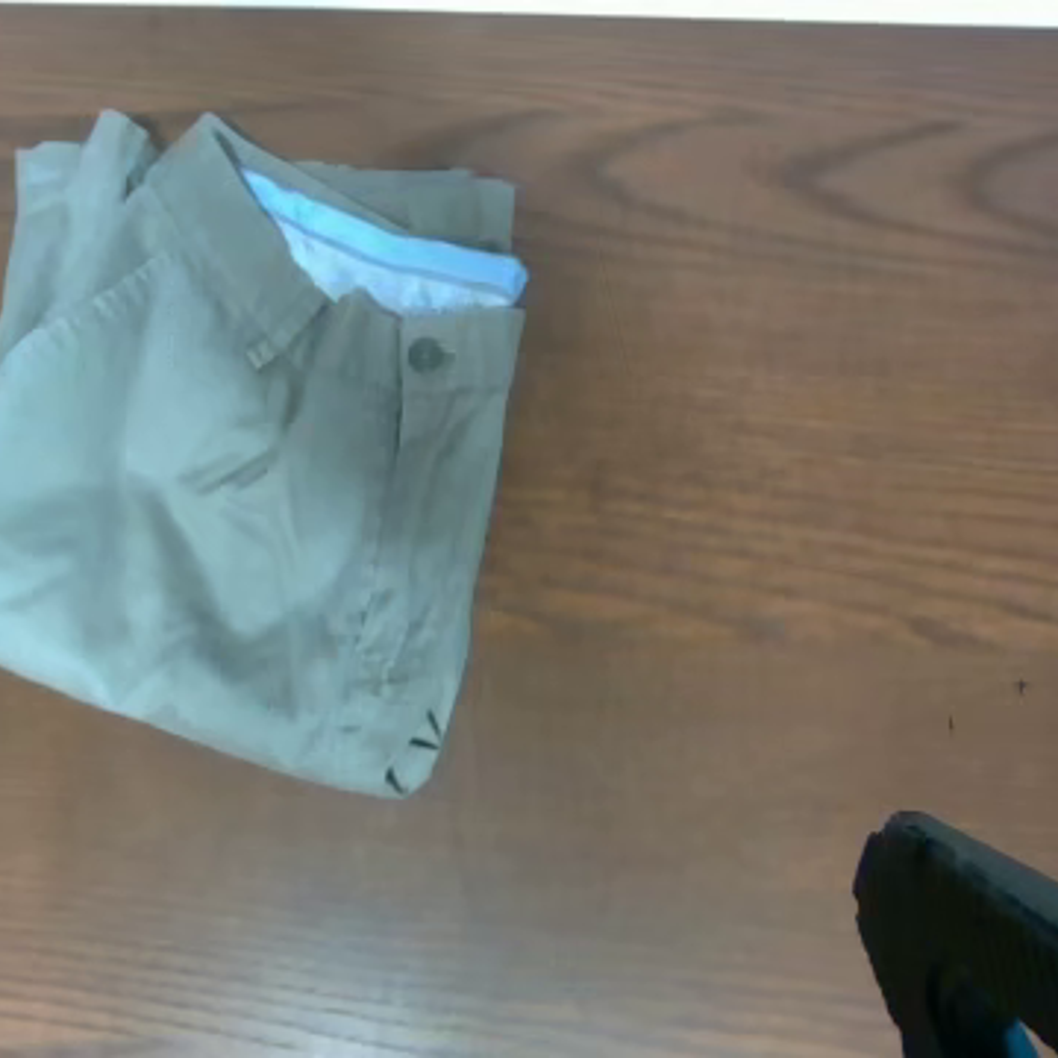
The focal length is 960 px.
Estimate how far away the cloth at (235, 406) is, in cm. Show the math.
Real size ≈ 27.7 cm
Edge pixels: (133, 715), (316, 166)
Size in pixels = √((316 − 133)² + (715 − 166)²) = 579 px
Distance = focal length × real size / size in pixels = 960 × 27.7 / 579 = 45.9 cm
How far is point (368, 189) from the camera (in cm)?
48.7
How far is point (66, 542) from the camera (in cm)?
42.1
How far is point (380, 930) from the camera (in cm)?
40.7
